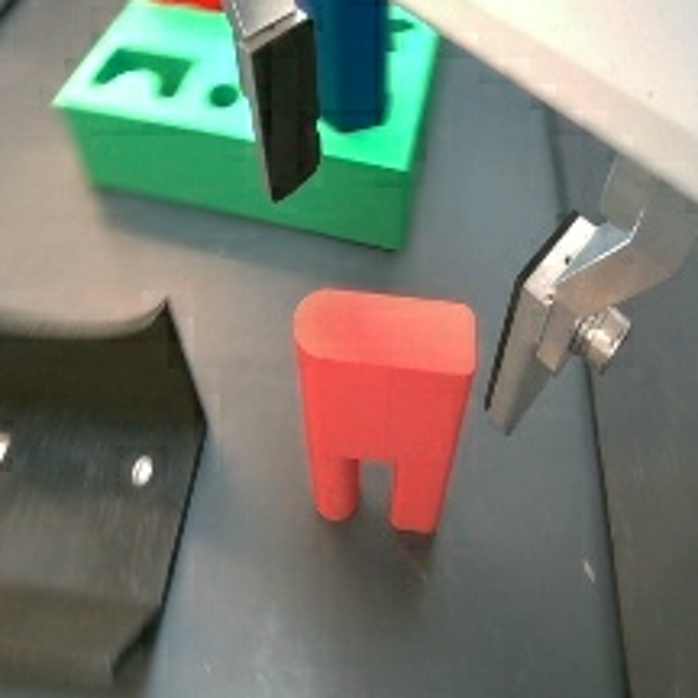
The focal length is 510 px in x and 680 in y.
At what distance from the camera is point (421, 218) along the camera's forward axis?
350mm

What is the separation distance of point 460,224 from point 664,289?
131 mm

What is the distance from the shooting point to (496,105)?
41.2 cm

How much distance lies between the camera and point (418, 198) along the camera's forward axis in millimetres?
359

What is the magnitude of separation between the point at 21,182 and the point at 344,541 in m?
0.31

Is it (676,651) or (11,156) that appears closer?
(676,651)

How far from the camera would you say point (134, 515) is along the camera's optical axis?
9.57 inches

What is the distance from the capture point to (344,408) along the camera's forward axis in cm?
18.5

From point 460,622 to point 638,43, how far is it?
0.20 metres

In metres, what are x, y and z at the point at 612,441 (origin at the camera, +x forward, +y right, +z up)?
(0.251, 0.135, -0.035)

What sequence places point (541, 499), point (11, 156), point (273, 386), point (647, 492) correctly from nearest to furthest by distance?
point (647, 492), point (541, 499), point (273, 386), point (11, 156)

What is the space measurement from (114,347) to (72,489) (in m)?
0.06

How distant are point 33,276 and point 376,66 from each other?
23.7 cm

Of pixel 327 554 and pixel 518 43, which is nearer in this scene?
pixel 518 43

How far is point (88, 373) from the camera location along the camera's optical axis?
24.6 cm

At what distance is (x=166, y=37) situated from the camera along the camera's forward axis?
366mm

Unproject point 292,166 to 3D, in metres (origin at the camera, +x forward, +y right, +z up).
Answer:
(0.155, -0.017, 0.042)

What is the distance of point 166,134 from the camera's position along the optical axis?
323 mm

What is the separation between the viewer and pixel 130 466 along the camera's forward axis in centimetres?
25.5

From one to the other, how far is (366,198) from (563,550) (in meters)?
0.19

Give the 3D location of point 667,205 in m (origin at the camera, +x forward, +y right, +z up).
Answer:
(0.084, 0.054, 0.018)

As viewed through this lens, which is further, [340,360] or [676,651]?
[676,651]

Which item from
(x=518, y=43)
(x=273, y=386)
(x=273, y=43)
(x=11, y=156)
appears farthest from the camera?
(x=11, y=156)
